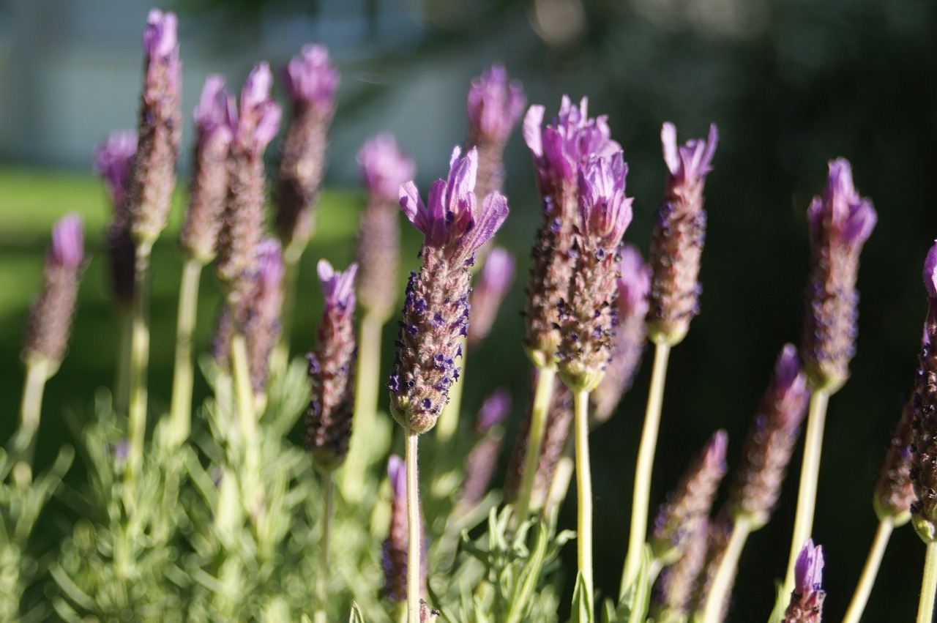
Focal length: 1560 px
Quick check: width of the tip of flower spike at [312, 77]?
1.0 cm.

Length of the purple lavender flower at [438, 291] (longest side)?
3.7 cm.

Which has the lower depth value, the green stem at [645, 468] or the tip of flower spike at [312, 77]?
The green stem.

